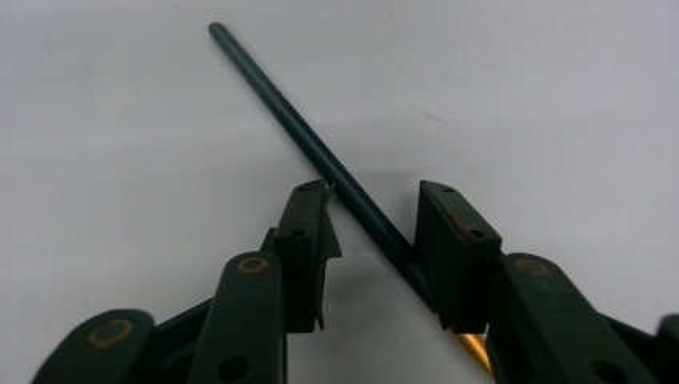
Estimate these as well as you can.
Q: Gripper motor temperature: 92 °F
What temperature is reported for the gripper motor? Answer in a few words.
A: 92 °F
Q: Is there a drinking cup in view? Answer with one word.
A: No
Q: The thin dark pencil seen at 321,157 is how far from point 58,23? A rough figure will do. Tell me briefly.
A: distance from point 58,23 to the thin dark pencil seen at 321,157 is roughly 4 inches
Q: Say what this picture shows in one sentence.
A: A thin, dark, rounded stick with a golden section lies diagonally on a plain whitish surface, with a black two-fingered gripper over it.
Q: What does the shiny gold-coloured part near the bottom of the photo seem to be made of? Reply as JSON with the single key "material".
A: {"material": "metal"}
